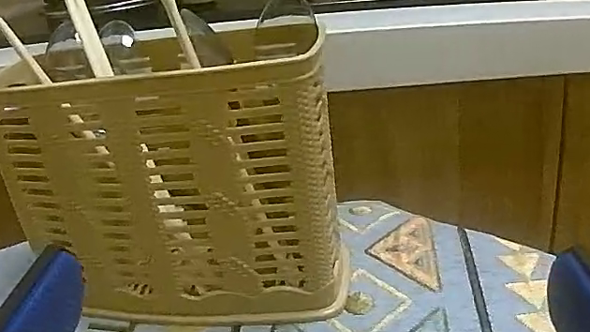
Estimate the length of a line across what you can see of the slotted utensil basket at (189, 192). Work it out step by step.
Actual size: about 16.0 cm
Opposite edges: (146, 40), (176, 322)
Apparent size = sqrt((176 - 146)^2 + (322 - 40)^2) = 284 px
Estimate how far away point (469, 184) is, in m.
0.519
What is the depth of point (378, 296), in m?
0.304
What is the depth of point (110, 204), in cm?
27.6
